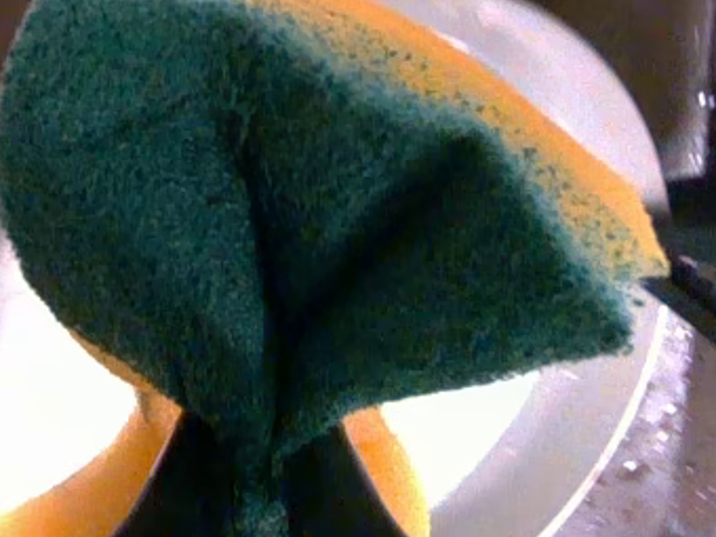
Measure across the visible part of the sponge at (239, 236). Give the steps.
Physical span: about 5.5 cm
Edge pixels: (100, 347), (466, 56)
Span in pixels = sqrt((466 - 100)^2 + (347 - 56)^2) = 468 px
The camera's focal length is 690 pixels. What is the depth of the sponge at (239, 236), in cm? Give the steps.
Depth = focal length * physical span / span in pixels = 690 * 5.5 / 468 = 8.1 cm
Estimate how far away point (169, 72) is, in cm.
7.7
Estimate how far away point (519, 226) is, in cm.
7.1
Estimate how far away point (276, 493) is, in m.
0.063
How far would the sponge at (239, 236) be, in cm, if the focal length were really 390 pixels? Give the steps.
Depth = focal length * physical span / span in pixels = 390 * 5.5 / 468 = 4.6 cm
